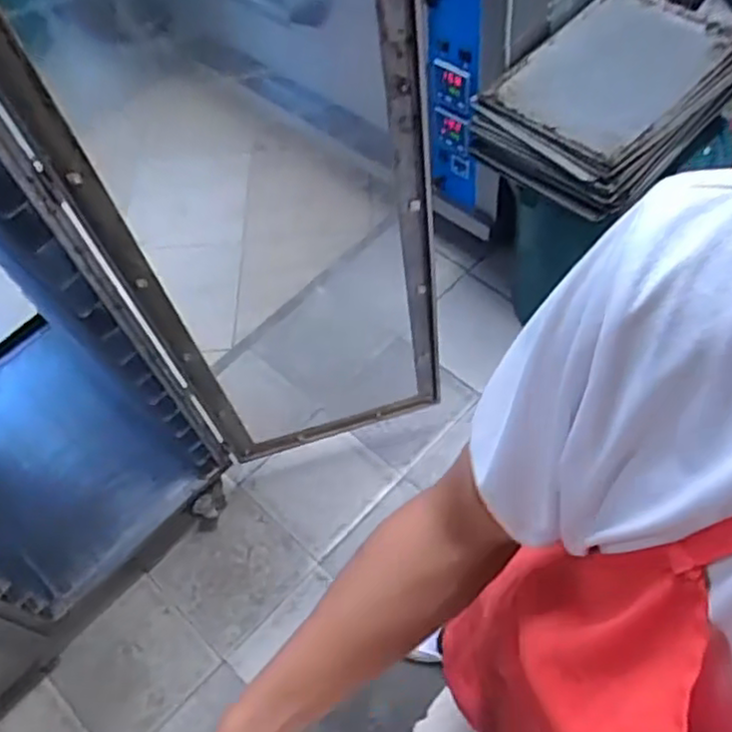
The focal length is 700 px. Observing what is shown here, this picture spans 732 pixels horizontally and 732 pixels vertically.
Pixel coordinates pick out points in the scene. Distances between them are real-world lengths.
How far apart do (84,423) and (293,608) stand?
653 mm

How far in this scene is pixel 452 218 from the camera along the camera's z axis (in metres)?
1.830

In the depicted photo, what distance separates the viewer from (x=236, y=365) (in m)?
1.855

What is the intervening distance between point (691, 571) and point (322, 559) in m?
1.443

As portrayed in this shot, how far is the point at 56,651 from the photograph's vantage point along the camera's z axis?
155.3cm

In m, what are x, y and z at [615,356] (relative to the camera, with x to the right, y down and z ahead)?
(0.092, -0.003, 0.258)

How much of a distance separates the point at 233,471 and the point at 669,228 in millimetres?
1557

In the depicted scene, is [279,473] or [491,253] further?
[491,253]

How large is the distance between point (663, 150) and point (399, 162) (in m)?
0.554

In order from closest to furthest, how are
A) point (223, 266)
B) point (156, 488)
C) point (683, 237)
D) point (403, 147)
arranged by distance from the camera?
point (683, 237), point (403, 147), point (223, 266), point (156, 488)

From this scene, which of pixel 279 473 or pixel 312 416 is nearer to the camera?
pixel 279 473

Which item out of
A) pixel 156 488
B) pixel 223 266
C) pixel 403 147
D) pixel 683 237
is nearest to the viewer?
pixel 683 237

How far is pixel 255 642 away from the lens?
1528mm

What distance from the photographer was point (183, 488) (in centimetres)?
159.8

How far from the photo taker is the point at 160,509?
158.2 centimetres

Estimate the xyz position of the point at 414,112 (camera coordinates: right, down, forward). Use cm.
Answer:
(6.7, -34.8, 98.5)

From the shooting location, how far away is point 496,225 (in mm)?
1770

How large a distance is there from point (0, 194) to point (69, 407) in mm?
895

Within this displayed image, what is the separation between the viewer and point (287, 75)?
200.7cm

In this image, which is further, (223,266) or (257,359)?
(257,359)

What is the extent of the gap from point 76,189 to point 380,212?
1.157m

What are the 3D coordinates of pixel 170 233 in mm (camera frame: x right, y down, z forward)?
(-294, -197, 1073)

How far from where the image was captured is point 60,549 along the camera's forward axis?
1.539 metres
